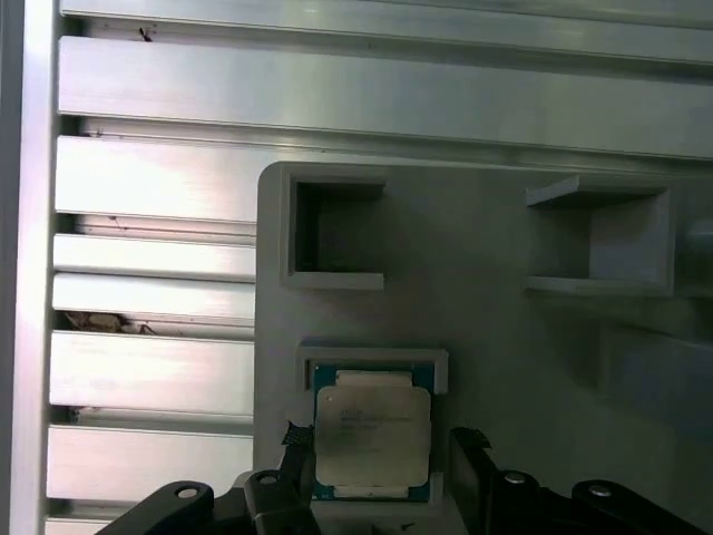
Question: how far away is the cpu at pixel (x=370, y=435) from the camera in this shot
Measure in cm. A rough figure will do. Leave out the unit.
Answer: 16

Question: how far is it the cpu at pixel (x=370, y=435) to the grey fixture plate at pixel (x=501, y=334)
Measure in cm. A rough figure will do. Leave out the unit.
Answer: 7

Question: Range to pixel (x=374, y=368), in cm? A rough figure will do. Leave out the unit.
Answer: 17

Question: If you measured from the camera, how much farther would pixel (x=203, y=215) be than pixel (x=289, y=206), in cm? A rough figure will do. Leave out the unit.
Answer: 4

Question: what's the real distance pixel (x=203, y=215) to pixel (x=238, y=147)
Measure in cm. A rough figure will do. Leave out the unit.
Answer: 3

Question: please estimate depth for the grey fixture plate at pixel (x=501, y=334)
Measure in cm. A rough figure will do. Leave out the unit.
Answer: 18

